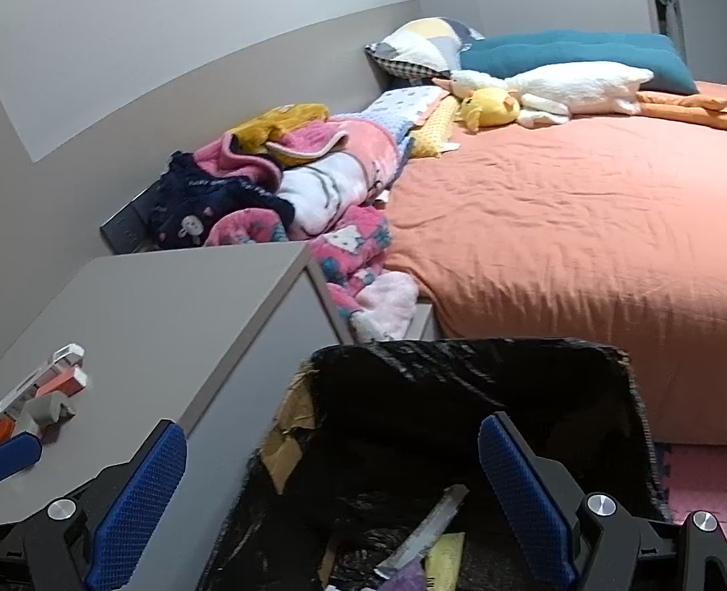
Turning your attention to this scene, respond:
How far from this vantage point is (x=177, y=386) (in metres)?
0.30

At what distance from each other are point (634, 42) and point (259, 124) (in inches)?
65.77

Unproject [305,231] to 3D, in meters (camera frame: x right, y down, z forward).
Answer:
(-0.105, -0.118, 0.744)

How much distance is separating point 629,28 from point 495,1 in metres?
0.89

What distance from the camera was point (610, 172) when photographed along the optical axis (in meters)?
0.87

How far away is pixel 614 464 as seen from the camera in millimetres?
303

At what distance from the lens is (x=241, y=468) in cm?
33.4

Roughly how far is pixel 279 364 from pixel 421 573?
0.25 metres

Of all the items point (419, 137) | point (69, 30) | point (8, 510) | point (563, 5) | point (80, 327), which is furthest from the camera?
point (563, 5)

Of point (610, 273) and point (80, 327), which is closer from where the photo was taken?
point (80, 327)

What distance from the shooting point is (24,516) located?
0.22 m

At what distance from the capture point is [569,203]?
824mm

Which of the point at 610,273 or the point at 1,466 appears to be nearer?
the point at 1,466

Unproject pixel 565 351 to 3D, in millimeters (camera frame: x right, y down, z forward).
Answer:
(173, 46, 319)

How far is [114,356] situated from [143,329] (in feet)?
0.14

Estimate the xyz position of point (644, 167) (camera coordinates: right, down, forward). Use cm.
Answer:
(72.8, -33.5, 84.1)

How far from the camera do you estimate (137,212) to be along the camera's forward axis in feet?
2.34

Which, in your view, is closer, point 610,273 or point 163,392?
point 163,392

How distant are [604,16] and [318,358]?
277.2cm

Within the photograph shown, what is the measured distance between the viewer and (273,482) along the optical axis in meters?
0.35

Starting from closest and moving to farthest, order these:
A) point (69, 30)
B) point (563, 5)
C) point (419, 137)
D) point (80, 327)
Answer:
point (80, 327)
point (69, 30)
point (419, 137)
point (563, 5)

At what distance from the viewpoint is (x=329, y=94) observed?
132.0 centimetres

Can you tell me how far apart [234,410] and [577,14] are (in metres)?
2.83
